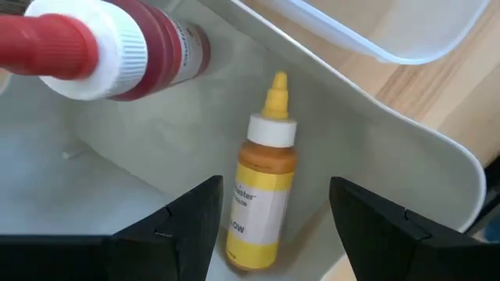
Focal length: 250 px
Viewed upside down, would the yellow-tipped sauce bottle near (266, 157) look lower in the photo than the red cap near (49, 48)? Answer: no
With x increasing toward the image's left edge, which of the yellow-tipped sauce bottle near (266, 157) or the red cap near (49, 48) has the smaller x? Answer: the yellow-tipped sauce bottle
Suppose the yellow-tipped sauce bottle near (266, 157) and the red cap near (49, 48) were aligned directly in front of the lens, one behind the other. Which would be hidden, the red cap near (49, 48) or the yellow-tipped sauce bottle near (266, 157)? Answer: the yellow-tipped sauce bottle
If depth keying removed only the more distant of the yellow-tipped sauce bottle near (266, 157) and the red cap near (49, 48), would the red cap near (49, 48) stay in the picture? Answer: yes
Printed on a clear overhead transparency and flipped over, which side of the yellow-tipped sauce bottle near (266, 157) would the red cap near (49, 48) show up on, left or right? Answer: right
